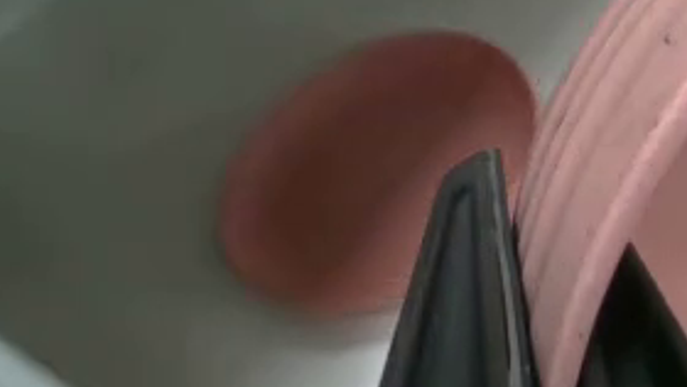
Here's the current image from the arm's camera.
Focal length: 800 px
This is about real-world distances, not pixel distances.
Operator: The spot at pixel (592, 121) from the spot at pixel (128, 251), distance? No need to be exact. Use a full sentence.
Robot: Measured point to point, the spot at pixel (592, 121) and the spot at pixel (128, 251) are 40 centimeters apart.
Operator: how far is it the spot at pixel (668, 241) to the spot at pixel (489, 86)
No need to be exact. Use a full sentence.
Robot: The direct distance between the spot at pixel (668, 241) and the spot at pixel (489, 86) works out to 29 centimeters.
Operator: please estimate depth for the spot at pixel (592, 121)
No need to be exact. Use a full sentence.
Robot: The estimated depth of the spot at pixel (592, 121) from the camera is 9 centimeters.
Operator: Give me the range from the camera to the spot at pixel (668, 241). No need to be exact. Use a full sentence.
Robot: The spot at pixel (668, 241) lies at roughly 14 centimeters from the camera.
